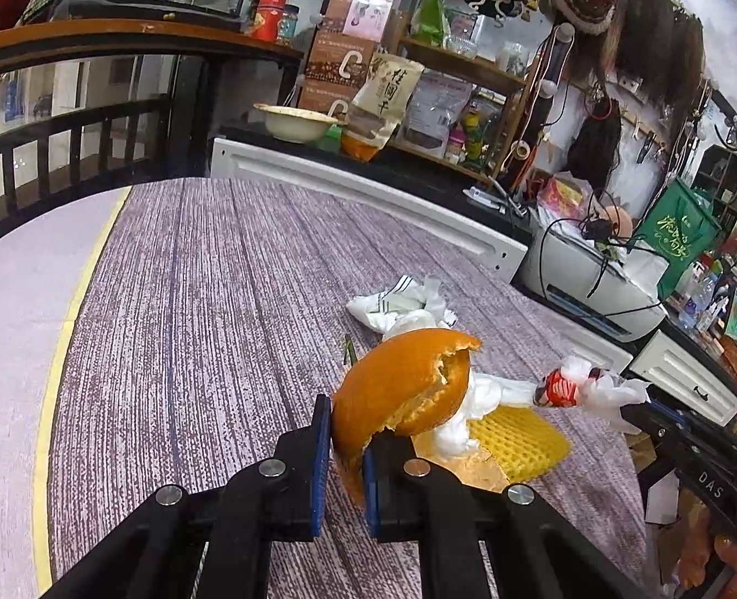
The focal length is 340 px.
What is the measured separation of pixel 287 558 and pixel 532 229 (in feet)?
2.476

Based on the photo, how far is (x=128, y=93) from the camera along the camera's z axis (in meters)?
0.878

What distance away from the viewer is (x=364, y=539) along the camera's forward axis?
0.495ft

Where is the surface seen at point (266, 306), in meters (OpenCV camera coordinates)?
(-0.088, 0.006, 0.284)

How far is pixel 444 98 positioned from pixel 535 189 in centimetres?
40.0

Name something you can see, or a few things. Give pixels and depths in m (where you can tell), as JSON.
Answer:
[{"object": "round purple-grey table", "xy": [213, 301], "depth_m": 0.268}, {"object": "crumpled white tissue", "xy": [459, 416]}, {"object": "curled orange peel", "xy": [399, 384], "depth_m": 0.092}]

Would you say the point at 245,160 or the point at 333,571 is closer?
the point at 333,571

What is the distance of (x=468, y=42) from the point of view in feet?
2.306

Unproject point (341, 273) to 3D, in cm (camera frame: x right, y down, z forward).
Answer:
(-2.9, -2.8, 36.3)

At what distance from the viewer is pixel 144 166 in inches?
43.05

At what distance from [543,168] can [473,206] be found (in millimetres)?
431

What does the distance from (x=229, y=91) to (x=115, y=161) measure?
1.780 feet

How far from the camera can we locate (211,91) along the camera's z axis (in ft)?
3.374

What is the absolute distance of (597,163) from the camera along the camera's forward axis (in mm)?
803

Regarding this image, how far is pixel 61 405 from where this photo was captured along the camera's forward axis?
0.140 m

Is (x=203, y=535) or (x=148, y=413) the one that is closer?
(x=203, y=535)

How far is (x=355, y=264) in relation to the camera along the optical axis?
387mm

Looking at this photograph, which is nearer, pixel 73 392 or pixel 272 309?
pixel 73 392
